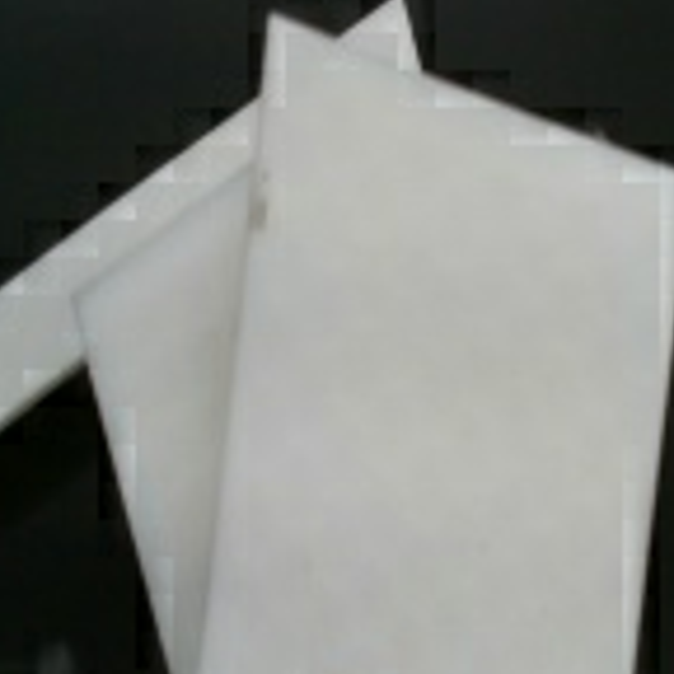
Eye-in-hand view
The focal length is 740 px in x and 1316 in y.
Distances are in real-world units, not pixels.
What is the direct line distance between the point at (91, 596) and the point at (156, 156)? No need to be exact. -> Measured point to point, the point at (91, 596) and the point at (156, 156) are 9 centimetres apart.
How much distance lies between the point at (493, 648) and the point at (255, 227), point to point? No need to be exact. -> Straight-line distance, the point at (493, 648) to the point at (255, 227): 4 centimetres.
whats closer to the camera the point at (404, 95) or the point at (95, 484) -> Comparing how far the point at (404, 95) and the point at (95, 484) are from the camera, the nearer is the point at (404, 95).
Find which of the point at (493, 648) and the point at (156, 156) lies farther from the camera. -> Of the point at (493, 648) and the point at (156, 156), the one sitting further away is the point at (156, 156).
